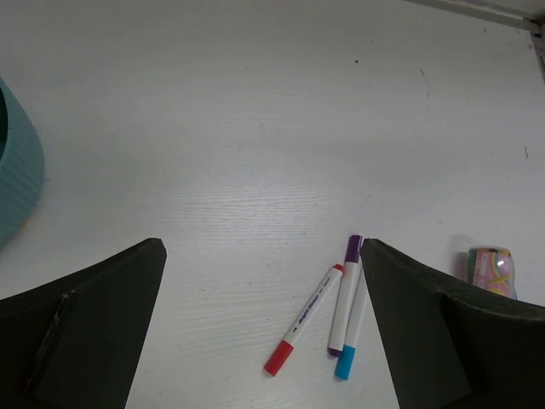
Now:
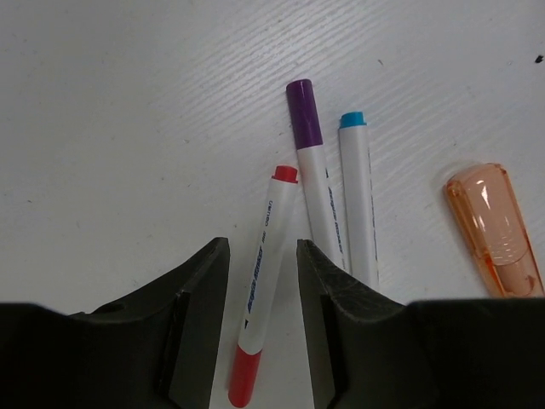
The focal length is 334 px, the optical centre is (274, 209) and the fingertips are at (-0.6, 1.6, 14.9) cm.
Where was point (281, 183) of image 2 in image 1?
[337, 270]
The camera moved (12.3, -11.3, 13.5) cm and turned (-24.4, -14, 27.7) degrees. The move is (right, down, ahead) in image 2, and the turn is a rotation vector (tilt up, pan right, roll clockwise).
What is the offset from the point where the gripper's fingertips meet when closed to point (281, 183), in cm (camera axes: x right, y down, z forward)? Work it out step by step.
Match in image 1: (337, 270)
Lens distortion: small
With the camera's turn undone = (337, 270) rotated by (24.4, 14, -27.7) degrees = (417, 66)
Parallax in x = 417 − 281 = 136 px
Pixels from centre = 417 − 274 = 143 px
Depth = (focal length × move right − pixels from centre × move ahead) ÷ parallax = (334 × 12.3 − 143 × 13.5) ÷ 136 = (4108.2 − 1930.5) ÷ 136 = 2177.7 ÷ 136 = 16.0 cm
Right of the camera = (x − centre x) × depth ÷ focal length = (281 − 274) × 16.0 ÷ 334 = 0.3 cm
Down from the camera = (y − centre y) × depth ÷ focal length = (183 − 209) × 16.0 ÷ 334 = -1.2 cm
From the fingertips = (right, down, depth) − fingertips = (0.3, -1.2, 16.0) − (-0.6, 1.6, 14.9) = (0.9, -2.8, 1.1) cm
Would the fingertips close on that exact spot? no
